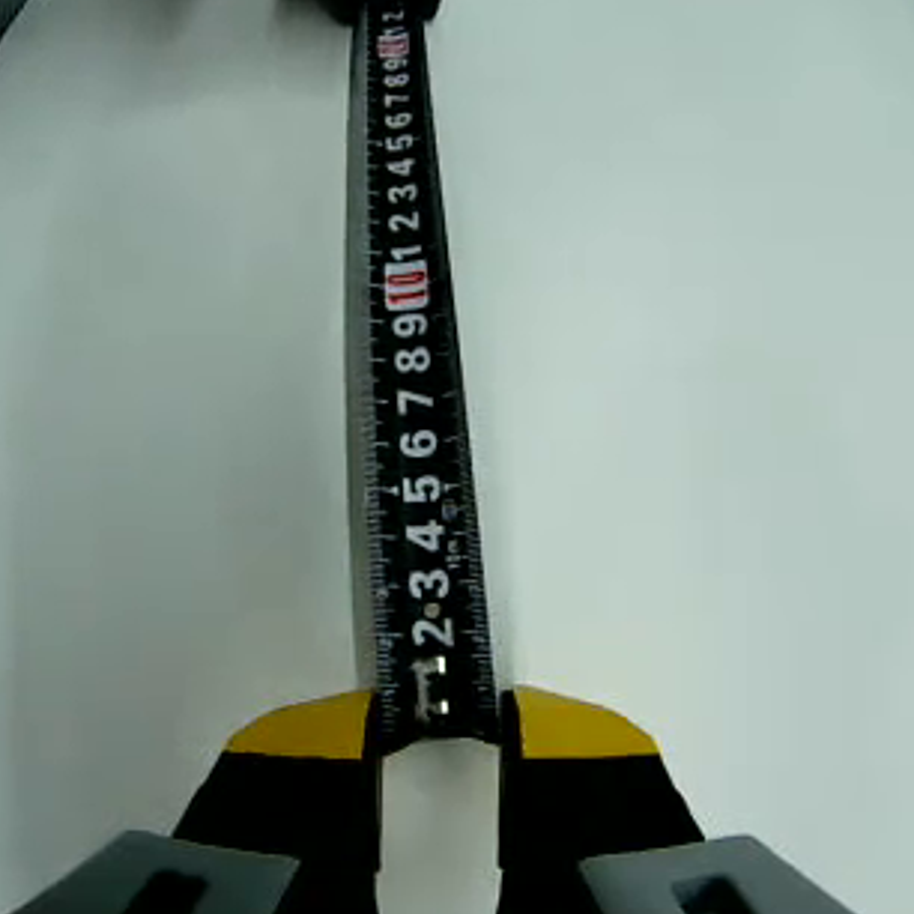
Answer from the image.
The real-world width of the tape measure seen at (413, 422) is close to 2.4cm.
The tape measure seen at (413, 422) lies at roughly 13.6cm from the camera.
